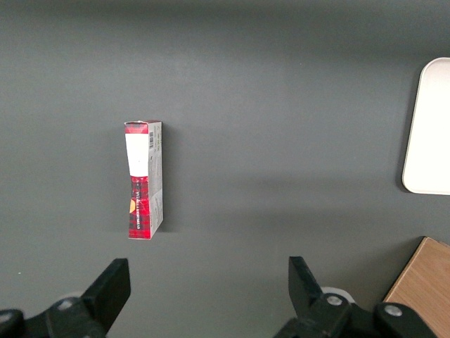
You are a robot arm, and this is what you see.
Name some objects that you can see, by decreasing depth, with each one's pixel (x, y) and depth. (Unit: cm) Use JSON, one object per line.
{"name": "white tray", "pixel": [427, 167], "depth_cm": 54.2}
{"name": "brown wooden board", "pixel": [423, 286], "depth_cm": 52.8}
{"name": "red and white box", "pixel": [143, 139], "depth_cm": 43.2}

